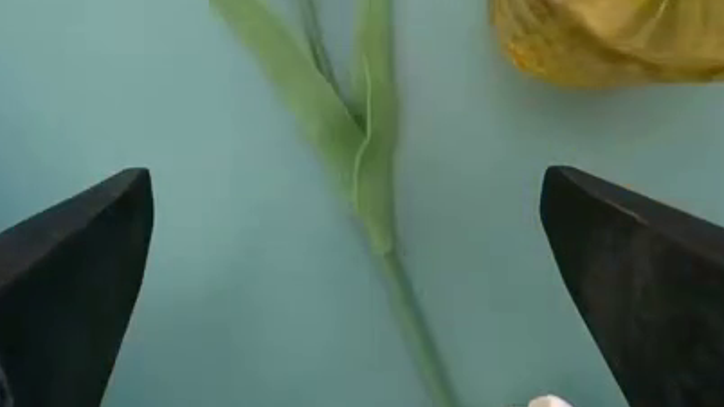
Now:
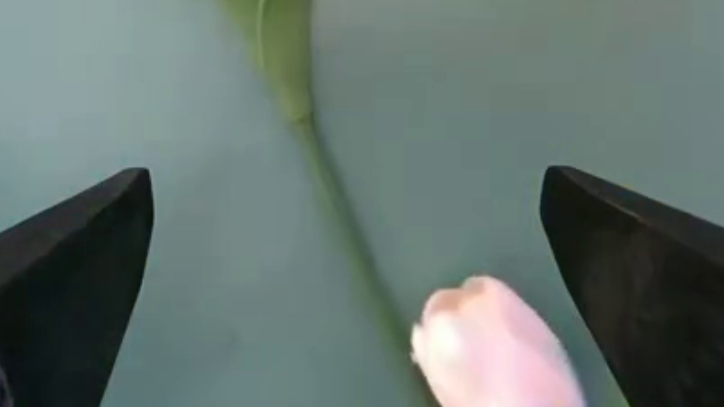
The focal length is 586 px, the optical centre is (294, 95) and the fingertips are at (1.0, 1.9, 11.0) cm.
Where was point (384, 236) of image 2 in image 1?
[456, 353]
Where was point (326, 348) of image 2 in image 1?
out of view
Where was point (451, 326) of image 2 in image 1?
out of view
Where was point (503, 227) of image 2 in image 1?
[560, 349]
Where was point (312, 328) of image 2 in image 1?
out of view
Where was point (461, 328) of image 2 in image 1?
out of view
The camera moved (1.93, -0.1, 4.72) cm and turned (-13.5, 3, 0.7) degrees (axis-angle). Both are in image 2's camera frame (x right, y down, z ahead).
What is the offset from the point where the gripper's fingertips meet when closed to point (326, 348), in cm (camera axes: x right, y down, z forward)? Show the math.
Match in image 1: out of view, so can't triangulate
Depth: about 16.2 cm
Right of the camera = (x - centre x) * depth / focal length = (326 - 294) * 16.2 / 586 = 0.9 cm
Down from the camera = (y - centre y) * depth / focal length = (348 - 95) * 16.2 / 586 = 7.0 cm
Offset = (right, down, depth) - fingertips = (0.9, 7.0, 16.2) - (1.0, 1.9, 11.0) = (-0.1, 5.1, 5.2) cm
Would the fingertips close on that exact spot? no
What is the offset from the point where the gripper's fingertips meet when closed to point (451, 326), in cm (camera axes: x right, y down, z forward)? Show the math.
Match in image 1: out of view, so can't triangulate
Depth: about 15.0 cm
Right of the camera = (x - centre x) * depth / focal length = (451 - 294) * 15.0 / 586 = 4.0 cm
Down from the camera = (y - centre y) * depth / focal length = (326 - 95) * 15.0 / 586 = 5.9 cm
Offset = (right, down, depth) - fingertips = (4.0, 5.9, 15.0) - (1.0, 1.9, 11.0) = (3.0, 4.0, 4.0) cm
Would the fingertips close on that exact spot? no
